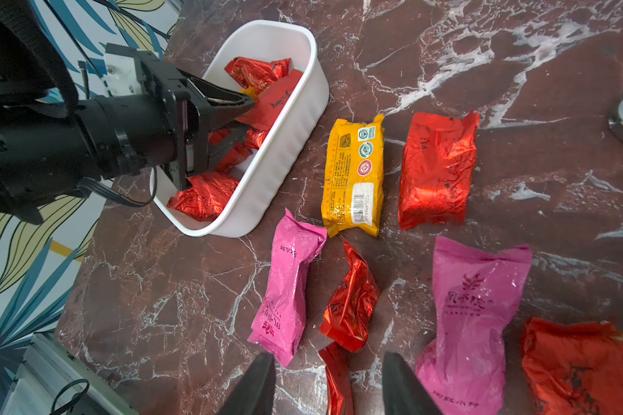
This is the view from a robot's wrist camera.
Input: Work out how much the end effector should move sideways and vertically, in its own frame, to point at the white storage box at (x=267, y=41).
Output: 3.1 inches to the left / 5.1 inches up
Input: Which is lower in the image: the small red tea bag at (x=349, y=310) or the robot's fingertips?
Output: the robot's fingertips
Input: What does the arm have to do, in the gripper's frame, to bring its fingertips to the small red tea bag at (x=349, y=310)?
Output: 0.7 inches to the right / 3.0 inches down / 4.1 inches forward
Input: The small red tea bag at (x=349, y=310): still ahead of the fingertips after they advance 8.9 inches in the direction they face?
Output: nope
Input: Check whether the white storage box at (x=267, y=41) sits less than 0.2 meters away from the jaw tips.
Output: nope
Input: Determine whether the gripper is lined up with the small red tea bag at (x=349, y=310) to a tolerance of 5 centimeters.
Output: nope
